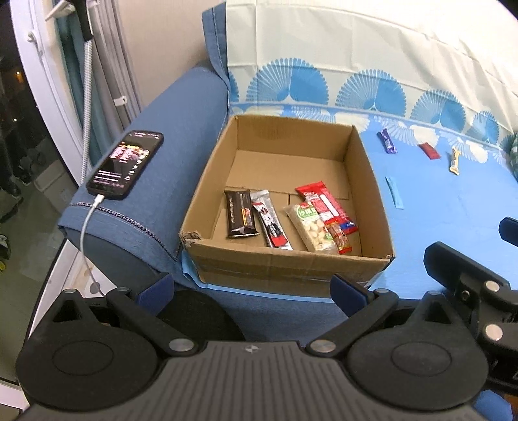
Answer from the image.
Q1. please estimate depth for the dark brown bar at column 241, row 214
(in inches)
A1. I'd estimate 16.5 inches.

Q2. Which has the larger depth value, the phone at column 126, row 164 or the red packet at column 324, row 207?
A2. The red packet is farther.

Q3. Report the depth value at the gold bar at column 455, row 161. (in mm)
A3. Maybe 544 millimeters.

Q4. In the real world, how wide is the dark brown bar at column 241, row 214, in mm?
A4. My estimate is 46 millimeters.

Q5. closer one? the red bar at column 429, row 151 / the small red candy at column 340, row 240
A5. The small red candy, it seems.

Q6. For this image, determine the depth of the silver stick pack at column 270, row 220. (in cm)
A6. 41.0 centimeters or so.

